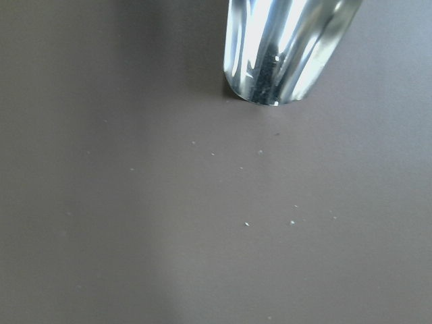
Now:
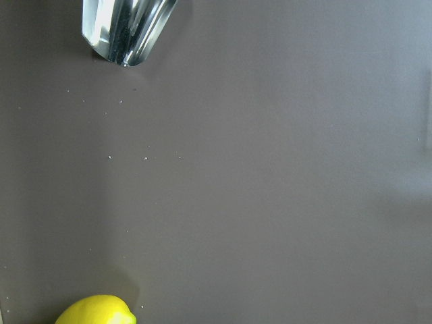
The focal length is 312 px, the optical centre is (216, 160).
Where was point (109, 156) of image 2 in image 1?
[247, 222]
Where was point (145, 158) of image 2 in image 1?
[291, 221]
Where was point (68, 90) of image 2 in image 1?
[194, 141]
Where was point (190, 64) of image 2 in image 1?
[345, 97]
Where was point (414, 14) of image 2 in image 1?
out of view
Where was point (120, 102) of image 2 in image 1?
[259, 152]
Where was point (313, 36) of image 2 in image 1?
out of view
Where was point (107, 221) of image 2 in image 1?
[245, 304]
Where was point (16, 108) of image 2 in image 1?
[129, 168]
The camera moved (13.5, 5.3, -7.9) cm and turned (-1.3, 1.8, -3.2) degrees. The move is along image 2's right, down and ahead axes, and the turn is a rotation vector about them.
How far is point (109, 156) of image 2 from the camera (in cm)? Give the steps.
In image 1: (247, 222)
Lens distortion: small
Without the rotation = (247, 222) rotated by (1.3, -1.8, 3.2) degrees = (234, 216)
Shift in x = 234 − 109 = 125 px
Pixels from centre = 234 − 216 = 18 px
Depth = (focal length × move right − pixels from centre × move ahead) ÷ shift = (312 × 13.5 − 18 × (-7.9)) ÷ 125 = (4212 − (-142.2)) ÷ 125 = 4354.2 ÷ 125 = 34.8 cm
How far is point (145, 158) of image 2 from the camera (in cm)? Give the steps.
In image 1: (291, 221)
Lens distortion: small
Without the rotation = (291, 221) rotated by (1.3, -1.8, 3.2) degrees = (277, 217)
Shift in x = 277 − 145 = 132 px
Pixels from centre = 277 − 216 = 61 px
Depth = (focal length × move right − pixels from centre × move ahead) ÷ shift = (312 × 13.5 − 61 × (-7.9)) ÷ 132 = (4212 − (-481.9)) ÷ 132 = 4693.9 ÷ 132 = 35.6 cm
